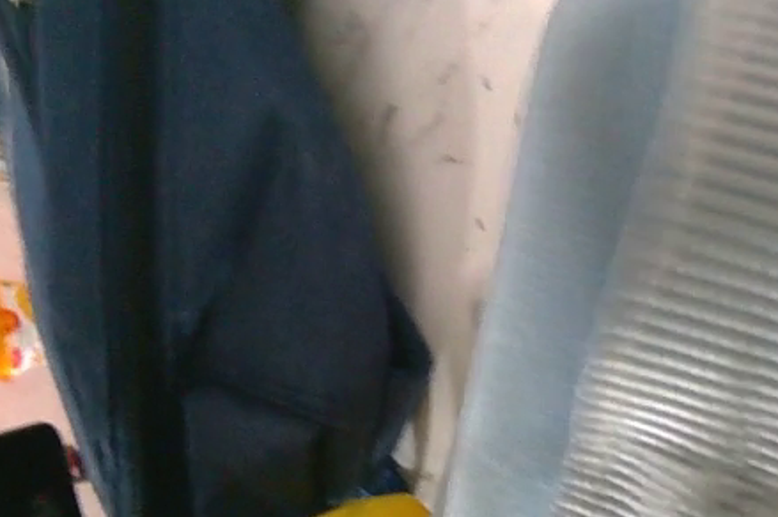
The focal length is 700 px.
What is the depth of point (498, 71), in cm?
16.1
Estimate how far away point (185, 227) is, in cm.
18.3
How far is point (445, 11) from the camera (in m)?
0.175
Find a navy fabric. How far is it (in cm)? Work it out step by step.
Location: (238, 354)
Opposite edges: (21, 220), (354, 171)
Span in the image = sqrt((354 - 21)**2 + (220 - 171)**2) = 337 px
Real span ~ 9.7 cm
Distance = focal length * real span / span in the image = 700 * 9.7 / 337 = 20.1 cm
